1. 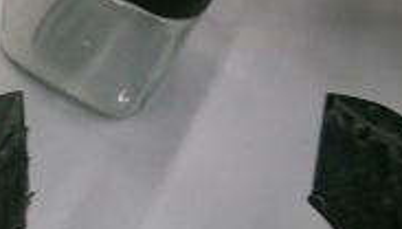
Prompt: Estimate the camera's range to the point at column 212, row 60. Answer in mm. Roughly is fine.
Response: About 245 mm

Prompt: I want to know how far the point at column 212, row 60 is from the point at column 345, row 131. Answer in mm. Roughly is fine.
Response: About 154 mm

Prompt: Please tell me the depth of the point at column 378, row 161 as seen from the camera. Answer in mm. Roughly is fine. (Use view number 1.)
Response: About 86 mm

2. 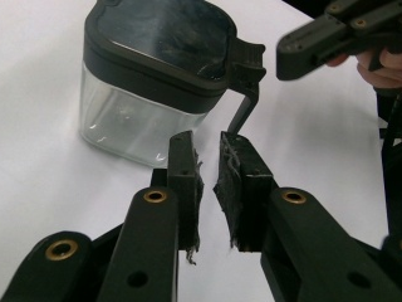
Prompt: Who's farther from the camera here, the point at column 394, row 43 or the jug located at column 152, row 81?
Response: The point at column 394, row 43

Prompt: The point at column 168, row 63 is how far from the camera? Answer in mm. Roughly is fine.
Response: About 128 mm

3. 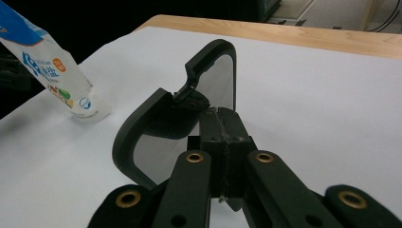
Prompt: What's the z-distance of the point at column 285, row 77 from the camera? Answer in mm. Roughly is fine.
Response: About 286 mm

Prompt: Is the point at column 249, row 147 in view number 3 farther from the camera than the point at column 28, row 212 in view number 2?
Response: No

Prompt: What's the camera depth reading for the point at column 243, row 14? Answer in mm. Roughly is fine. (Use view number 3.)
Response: About 1391 mm

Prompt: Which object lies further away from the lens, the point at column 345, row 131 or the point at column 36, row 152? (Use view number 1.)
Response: The point at column 36, row 152

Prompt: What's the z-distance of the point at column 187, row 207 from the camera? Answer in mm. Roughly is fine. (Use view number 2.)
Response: About 77 mm

